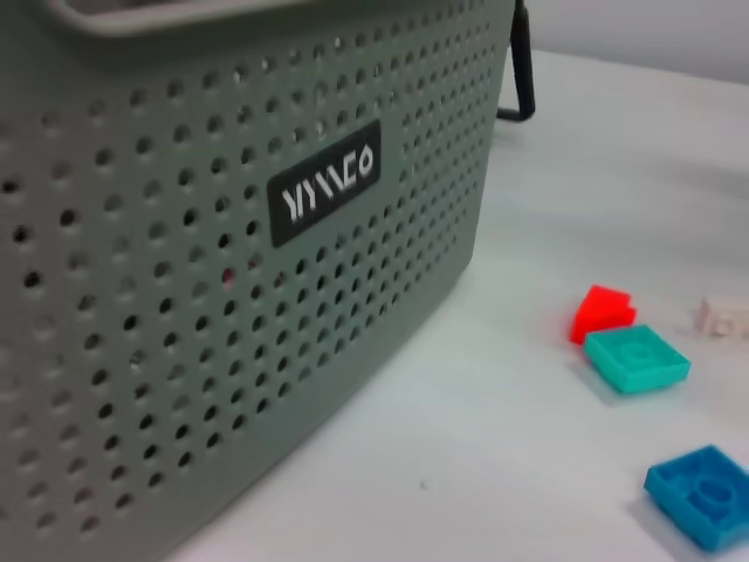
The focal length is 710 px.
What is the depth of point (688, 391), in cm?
30.8
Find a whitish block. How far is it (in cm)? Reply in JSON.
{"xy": [725, 316], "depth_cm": 34.1}
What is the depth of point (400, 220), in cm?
26.9
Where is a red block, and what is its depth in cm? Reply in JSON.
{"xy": [602, 309], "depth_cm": 33.4}
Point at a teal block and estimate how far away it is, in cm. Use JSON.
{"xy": [636, 357], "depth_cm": 30.8}
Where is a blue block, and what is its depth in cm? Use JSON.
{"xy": [702, 491], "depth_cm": 24.4}
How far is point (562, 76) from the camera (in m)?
0.78
